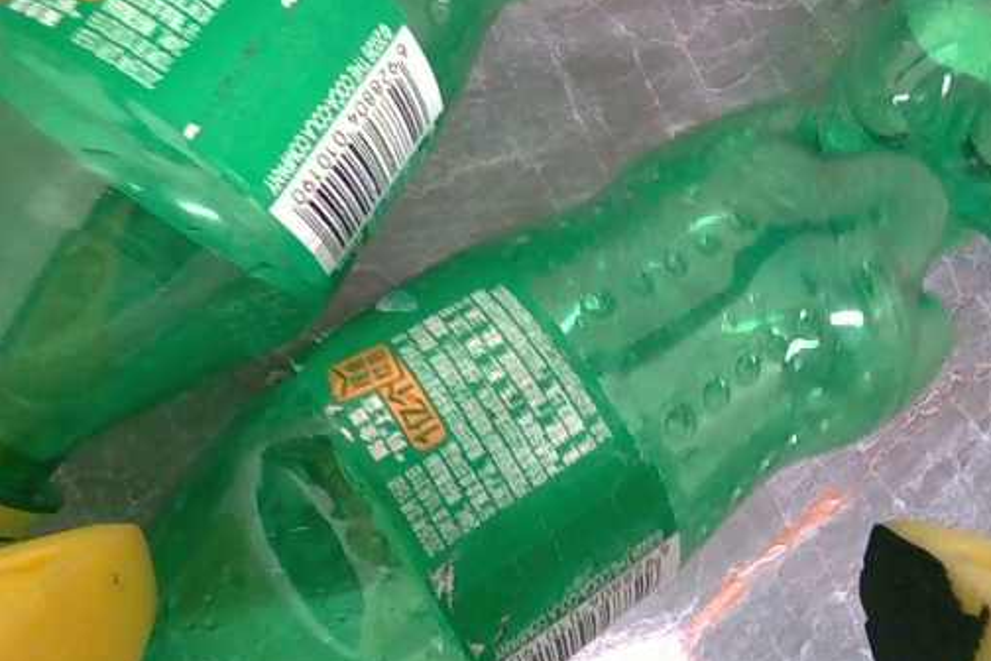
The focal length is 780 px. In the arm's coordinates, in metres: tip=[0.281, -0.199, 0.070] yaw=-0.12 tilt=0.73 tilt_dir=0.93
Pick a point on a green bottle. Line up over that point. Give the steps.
Green bottle: at (486, 465)
Going straight down, the gripper lands at: (501, 565)
Offset right in the image ≈ -0.003 m
Offset up in the image ≈ 0.012 m
Image right, in the arm's axes = (cos(yaw), sin(yaw)) = (cos(-0.12), sin(-0.12)) = (0.993, -0.120)
Image up, in the arm's axes = (-sin(yaw), cos(yaw)) = (0.120, 0.993)
Move = offset right · image right + offset up · image up = -0.003 · (0.993, -0.120) + 0.012 · (0.120, 0.993) = (-0.002, 0.012) m
Target = tip + move = (0.281, -0.199) + (-0.002, 0.012) = (0.279, -0.187) m
Distance to move = √((-0.002)² + 0.012²) = 0.012 m
Already lined up (within 0.02 m)? 0.012 < 0.02, so yes
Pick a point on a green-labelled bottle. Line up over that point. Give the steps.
Green-labelled bottle: at (162, 124)
Going straight down, the gripper lands at: (501, 565)
Offset right in the image ≈ -0.041 m
Offset up in the image ≈ 0.049 m
Image right, in the arm's axes = (cos(yaw), sin(yaw)) = (cos(-0.12), sin(-0.12)) = (0.993, -0.120)
Image up, in the arm's axes = (-sin(yaw), cos(yaw)) = (0.120, 0.993)
Move = offset right · image right + offset up · image up = -0.041 · (0.993, -0.120) + 0.049 · (0.120, 0.993) = (-0.035, 0.054) m
Target = tip + move = (0.281, -0.199) + (-0.035, 0.054) = (0.246, -0.145) m
Distance to move = √((-0.035)² + 0.054²) = 0.064 m
Already lined up (within 0.02 m)? 0.064 ≥ 0.02, so no
